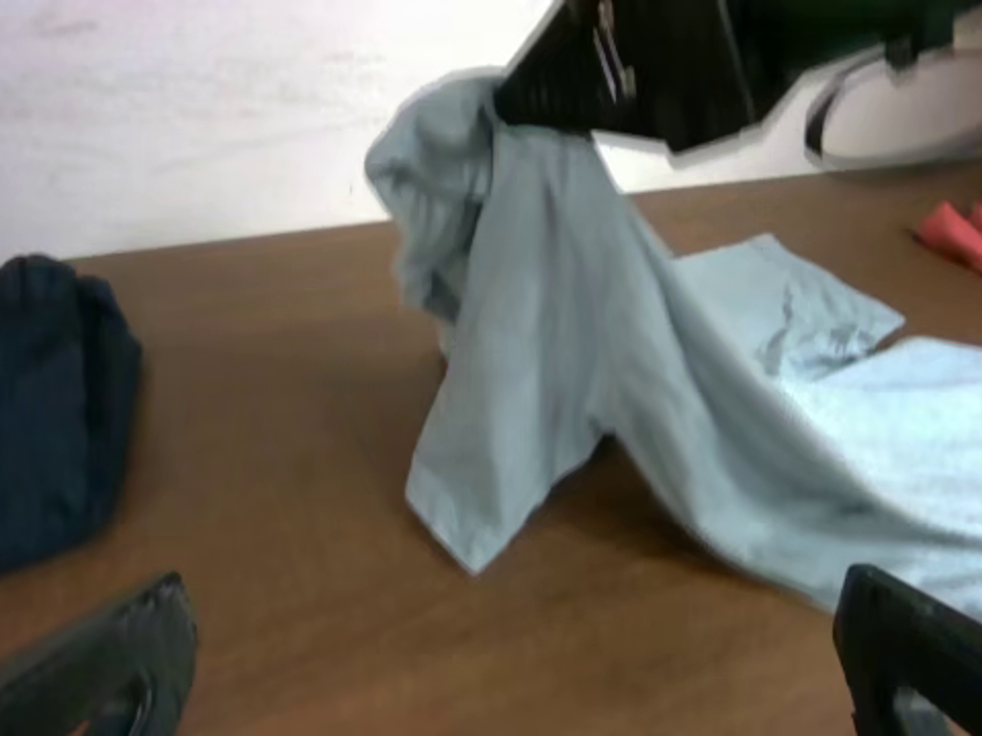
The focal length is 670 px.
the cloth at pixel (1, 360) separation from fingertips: 395 millimetres.
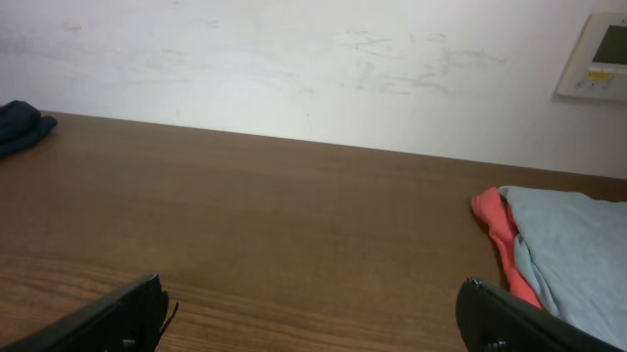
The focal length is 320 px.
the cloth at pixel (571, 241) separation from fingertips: 394 millimetres.
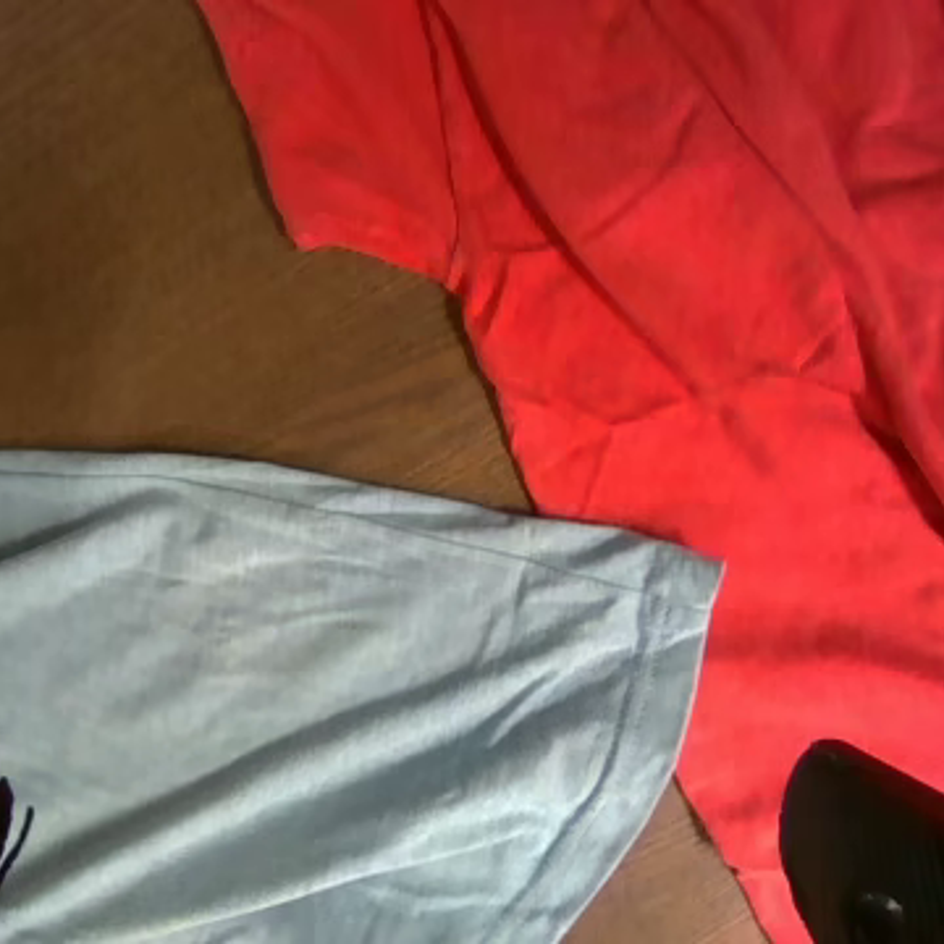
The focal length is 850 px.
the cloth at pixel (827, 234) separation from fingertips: 266 millimetres.
